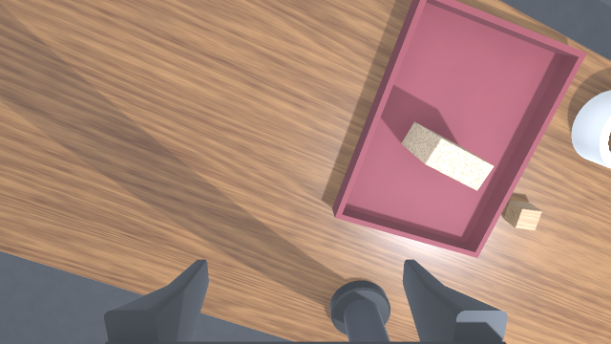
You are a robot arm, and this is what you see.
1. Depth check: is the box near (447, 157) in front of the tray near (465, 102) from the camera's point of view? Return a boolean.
True
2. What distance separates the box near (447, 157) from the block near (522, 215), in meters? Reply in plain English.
The Euclidean distance from the box near (447, 157) to the block near (522, 215) measures 0.188 meters.
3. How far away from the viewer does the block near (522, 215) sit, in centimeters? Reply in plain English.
The camera sees the block near (522, 215) at a depth of 51.7 centimeters.
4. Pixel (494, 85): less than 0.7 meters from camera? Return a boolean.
True
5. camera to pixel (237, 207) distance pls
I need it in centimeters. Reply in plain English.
Along the camera's viewing axis, pixel (237, 207) is 52.0 centimeters out.
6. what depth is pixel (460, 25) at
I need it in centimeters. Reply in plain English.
The distance between the lens and pixel (460, 25) is 45.7 centimeters.
